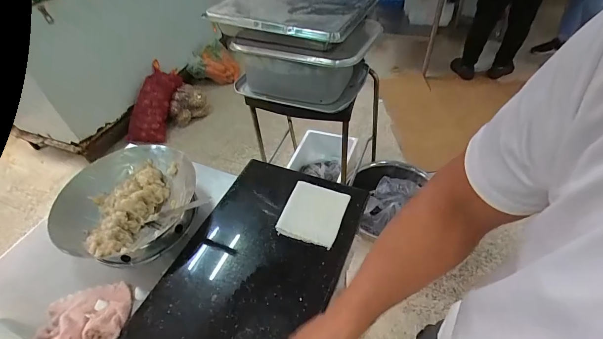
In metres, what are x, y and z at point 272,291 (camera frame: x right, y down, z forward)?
(-0.052, 0.219, 0.571)

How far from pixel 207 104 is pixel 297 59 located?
1.645 m

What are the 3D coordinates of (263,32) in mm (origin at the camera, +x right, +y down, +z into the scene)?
(-115, -416, 965)

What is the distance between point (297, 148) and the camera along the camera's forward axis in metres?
2.007

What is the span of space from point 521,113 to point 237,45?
964mm

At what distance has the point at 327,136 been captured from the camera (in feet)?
5.997

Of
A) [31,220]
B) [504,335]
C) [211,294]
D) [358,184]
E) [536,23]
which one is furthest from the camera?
[536,23]

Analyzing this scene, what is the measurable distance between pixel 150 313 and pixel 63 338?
0.127 m

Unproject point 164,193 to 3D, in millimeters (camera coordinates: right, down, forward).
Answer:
(-326, 57, 755)

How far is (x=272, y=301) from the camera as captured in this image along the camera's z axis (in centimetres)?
56.0

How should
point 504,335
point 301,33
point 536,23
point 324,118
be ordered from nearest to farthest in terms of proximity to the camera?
point 504,335, point 301,33, point 324,118, point 536,23

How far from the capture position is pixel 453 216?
36.6 cm

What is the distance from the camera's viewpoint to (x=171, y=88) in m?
2.423

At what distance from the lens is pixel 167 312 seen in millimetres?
560

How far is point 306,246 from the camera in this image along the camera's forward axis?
629mm

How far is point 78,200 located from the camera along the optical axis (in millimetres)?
700

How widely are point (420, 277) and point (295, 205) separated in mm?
321

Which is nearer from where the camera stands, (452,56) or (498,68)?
(498,68)

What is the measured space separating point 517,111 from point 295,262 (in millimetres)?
453

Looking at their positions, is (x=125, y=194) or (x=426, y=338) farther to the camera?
(x=125, y=194)

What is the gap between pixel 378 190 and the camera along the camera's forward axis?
64.09 inches

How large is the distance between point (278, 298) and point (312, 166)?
1297 mm
